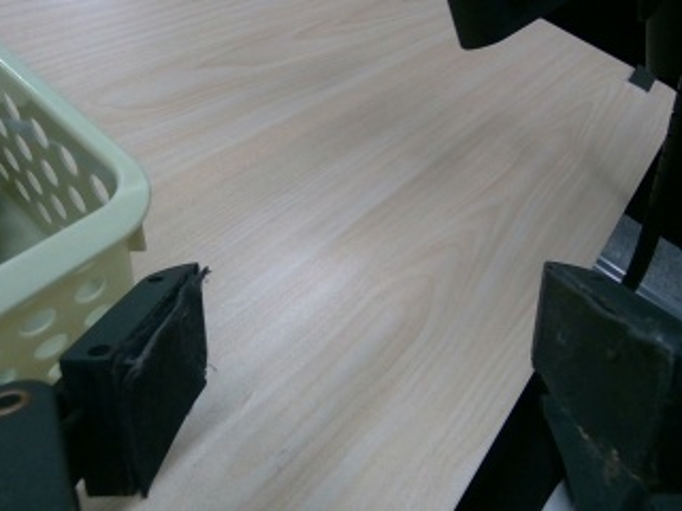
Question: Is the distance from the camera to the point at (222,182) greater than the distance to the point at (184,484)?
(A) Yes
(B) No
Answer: A

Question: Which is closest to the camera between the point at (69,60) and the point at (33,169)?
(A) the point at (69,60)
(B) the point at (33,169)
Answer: B

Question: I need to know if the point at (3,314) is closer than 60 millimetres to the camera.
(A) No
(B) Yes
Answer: A

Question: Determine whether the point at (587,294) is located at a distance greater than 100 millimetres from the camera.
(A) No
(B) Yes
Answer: A

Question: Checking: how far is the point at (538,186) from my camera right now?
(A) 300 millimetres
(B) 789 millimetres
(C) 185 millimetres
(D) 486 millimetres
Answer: A

